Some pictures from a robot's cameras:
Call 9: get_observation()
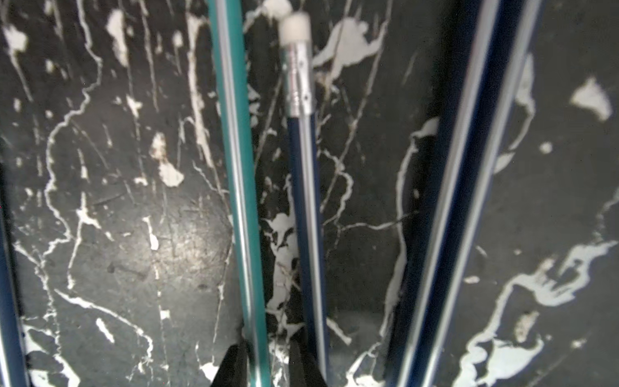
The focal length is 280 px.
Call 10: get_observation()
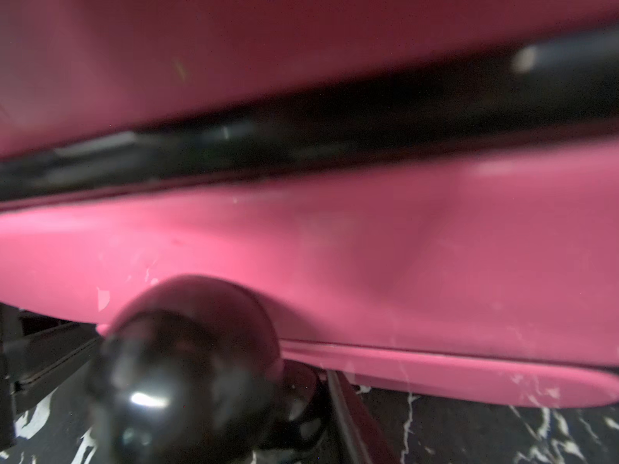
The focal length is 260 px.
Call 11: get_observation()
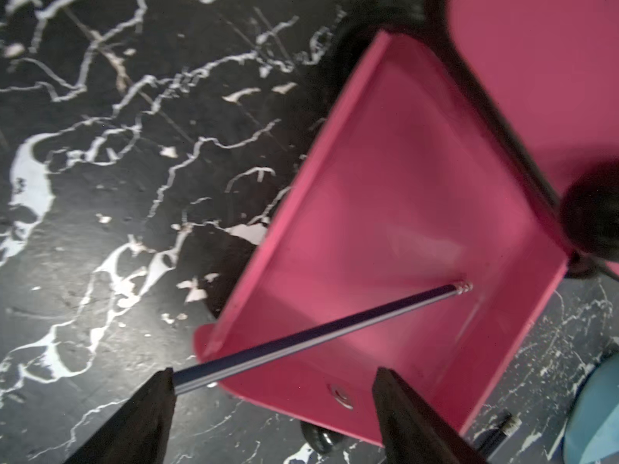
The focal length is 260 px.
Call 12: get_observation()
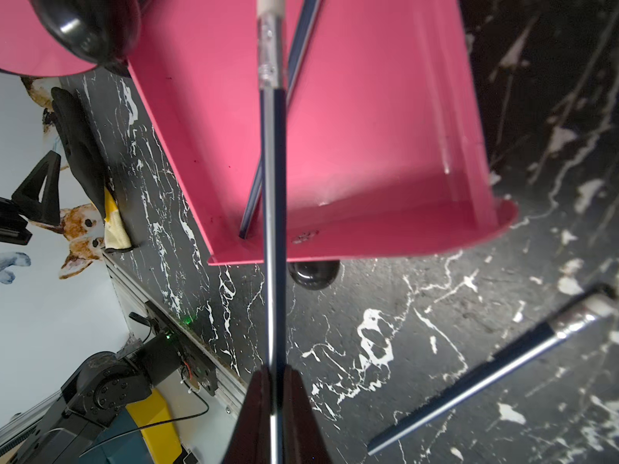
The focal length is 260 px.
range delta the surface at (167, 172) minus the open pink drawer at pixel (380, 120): 13.5 centimeters.
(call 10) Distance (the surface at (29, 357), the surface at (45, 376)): 1.6 centimeters.
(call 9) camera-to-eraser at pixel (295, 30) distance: 6.2 centimeters.
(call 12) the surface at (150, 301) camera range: 45.0 centimeters.
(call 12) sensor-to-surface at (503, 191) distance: 11.5 centimeters.
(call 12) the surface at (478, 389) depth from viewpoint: 14.6 centimeters.
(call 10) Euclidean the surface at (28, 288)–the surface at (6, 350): 4.1 centimeters.
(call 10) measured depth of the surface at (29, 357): 9.0 centimeters.
